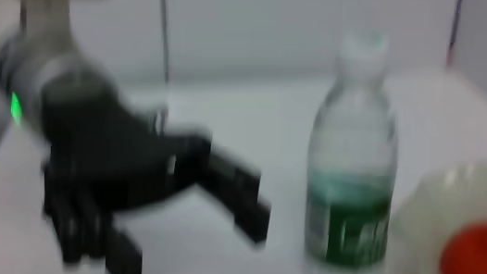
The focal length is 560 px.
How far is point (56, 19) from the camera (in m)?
0.374
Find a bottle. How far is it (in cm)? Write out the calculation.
Pixel: (352, 147)
Endpoints: (309, 164), (396, 168)
Size in pixels = sqrt((396 - 309)**2 + (168 - 164)**2) = 87 px
Real size ~ 5.7 cm
Distance = focal length * real size / size in pixels = 560 * 5.7 / 87 = 36.7 cm
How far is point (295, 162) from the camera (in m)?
0.584
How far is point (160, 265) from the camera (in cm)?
44.0
